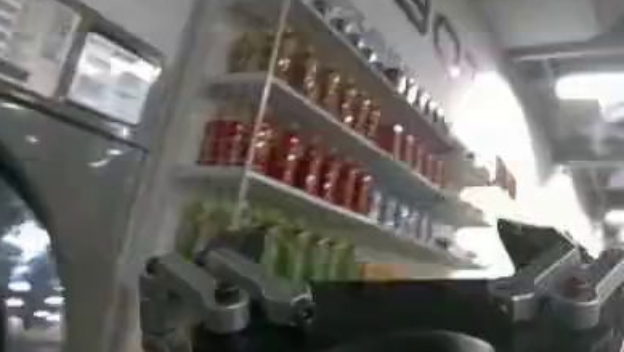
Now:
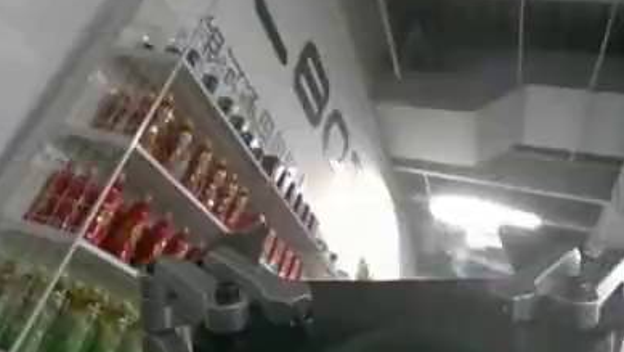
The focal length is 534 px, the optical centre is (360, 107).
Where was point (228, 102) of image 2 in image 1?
[340, 21]
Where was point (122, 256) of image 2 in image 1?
[287, 180]
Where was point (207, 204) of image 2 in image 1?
[346, 123]
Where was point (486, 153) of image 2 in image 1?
[607, 20]
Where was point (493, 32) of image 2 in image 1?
out of view
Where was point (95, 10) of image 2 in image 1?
out of view
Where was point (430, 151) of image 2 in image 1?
[546, 32]
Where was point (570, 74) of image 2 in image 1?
out of view
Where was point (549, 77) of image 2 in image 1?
out of view
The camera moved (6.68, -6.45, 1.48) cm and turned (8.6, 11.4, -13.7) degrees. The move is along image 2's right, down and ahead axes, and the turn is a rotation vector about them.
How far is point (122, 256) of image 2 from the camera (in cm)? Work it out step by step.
Same point in image 1: (287, 180)
Lens distortion: small
Corrected for the turn = (287, 180) rotated by (-8.6, -11.4, 13.7) degrees = (144, 235)
Shift in x = 144 - 122 = 22 px
Pixels from centre = 144 - 360 = -216 px
Depth = (focal length × move right - pixels from centre × move ahead) / shift = (534 × 6.68 - (-216) × 1.48) / 22 = (3567.12 - (-319.68)) / 22 = 3886.8 / 22 = 176.7 cm
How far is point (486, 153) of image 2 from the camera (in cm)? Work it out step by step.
Same point in image 1: (607, 20)
Lens distortion: small
Corrected for the turn = (607, 20) rotated by (-8.6, -11.4, 13.7) degrees = (490, 148)
Shift in y = 148 - 153 = -5 px, too small to triangulate
Depth by eye ≈ 553.7 cm
